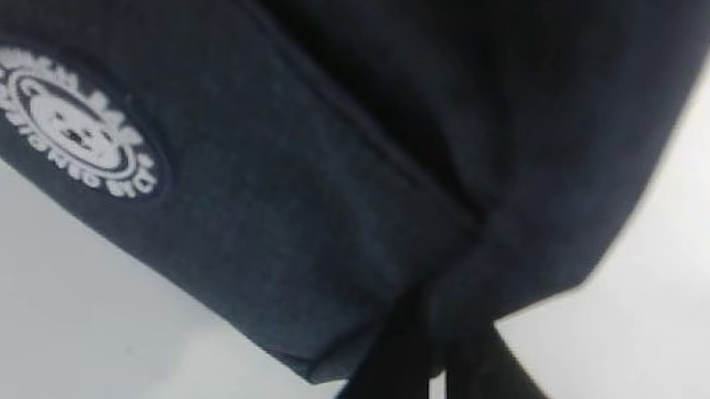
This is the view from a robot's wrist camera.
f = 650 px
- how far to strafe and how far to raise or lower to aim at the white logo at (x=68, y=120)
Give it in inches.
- 2.6 inches left, 1.7 inches up
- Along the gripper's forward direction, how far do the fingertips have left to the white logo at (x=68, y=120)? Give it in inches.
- 0.4 inches
